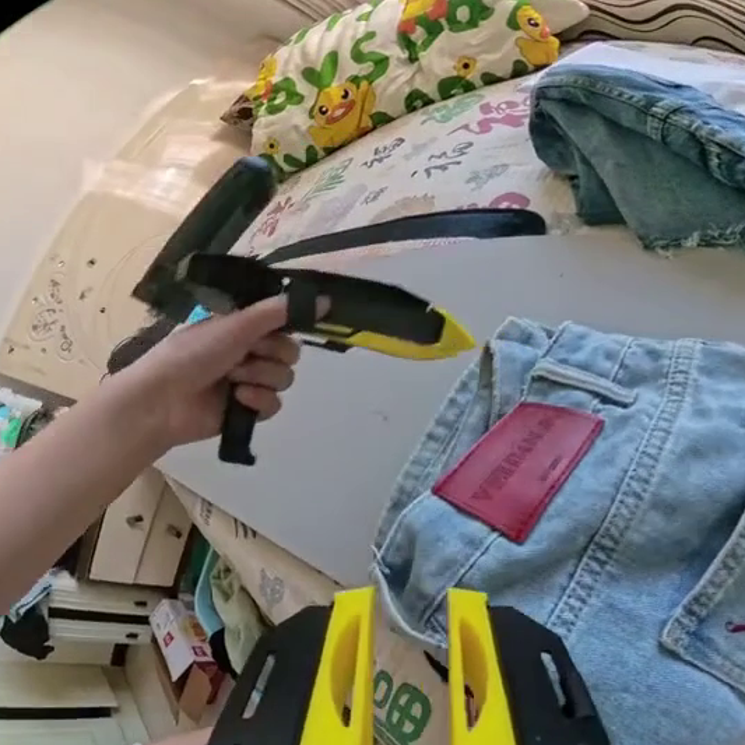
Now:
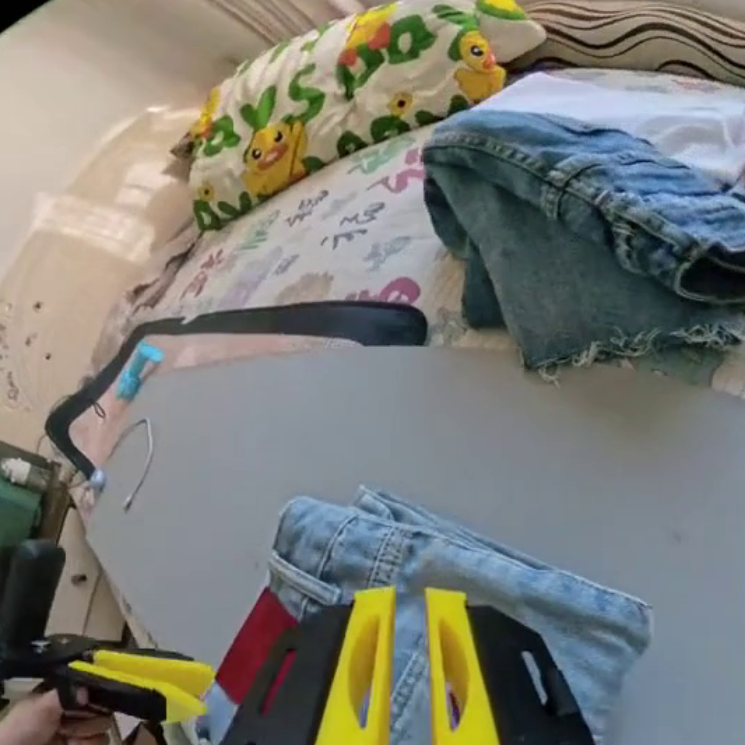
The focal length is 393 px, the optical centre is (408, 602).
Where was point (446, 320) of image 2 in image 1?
[560, 219]
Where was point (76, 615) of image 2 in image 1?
[128, 558]
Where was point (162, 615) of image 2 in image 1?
[259, 494]
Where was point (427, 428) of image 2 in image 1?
[560, 288]
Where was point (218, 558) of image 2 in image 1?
[334, 422]
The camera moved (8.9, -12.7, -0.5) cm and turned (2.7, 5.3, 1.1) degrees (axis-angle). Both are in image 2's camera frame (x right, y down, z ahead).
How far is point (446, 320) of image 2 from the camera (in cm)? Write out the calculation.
In image 1: (560, 219)
Lens distortion: too large to triangulate
Depth by eye ≈ 31.2 cm
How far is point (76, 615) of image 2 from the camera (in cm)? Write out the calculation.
In image 1: (128, 558)
Lens distortion: too large to triangulate
Depth by eye ≈ 107.8 cm
